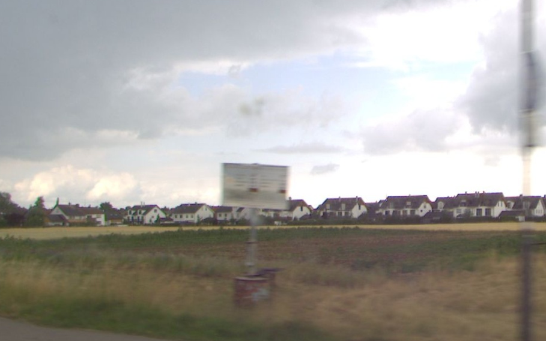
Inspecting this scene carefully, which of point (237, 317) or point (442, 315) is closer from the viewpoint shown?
point (237, 317)

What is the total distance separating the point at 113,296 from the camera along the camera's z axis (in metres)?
10.7

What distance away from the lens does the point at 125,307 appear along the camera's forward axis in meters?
10.2

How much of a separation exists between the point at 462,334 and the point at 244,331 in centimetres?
299

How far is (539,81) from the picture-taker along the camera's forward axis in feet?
18.4

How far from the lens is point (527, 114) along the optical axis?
5.54 m

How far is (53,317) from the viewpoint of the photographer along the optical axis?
10694mm

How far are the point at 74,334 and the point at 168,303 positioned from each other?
156cm

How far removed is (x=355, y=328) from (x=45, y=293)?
6769 mm

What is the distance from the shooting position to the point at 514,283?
1578 cm

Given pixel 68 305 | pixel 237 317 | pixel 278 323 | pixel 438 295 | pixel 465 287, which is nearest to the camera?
pixel 278 323

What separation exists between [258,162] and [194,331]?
3046 millimetres

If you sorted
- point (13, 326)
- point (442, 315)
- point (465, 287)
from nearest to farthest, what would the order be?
point (442, 315) → point (13, 326) → point (465, 287)

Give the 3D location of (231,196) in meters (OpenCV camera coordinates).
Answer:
(-0.66, 0.42, 10.36)

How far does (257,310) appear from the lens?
9.05 m

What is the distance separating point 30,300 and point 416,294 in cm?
774

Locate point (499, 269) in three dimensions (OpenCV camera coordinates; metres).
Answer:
(7.35, 3.07, 18.13)

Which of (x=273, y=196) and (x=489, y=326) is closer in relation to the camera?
(x=489, y=326)

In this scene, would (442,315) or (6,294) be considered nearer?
(442,315)

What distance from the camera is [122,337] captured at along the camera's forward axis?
8.54m

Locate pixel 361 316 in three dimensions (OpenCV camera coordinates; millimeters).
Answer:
(1398, 2225, 9178)

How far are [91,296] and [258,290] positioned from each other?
3228 millimetres

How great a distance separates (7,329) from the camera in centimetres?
962
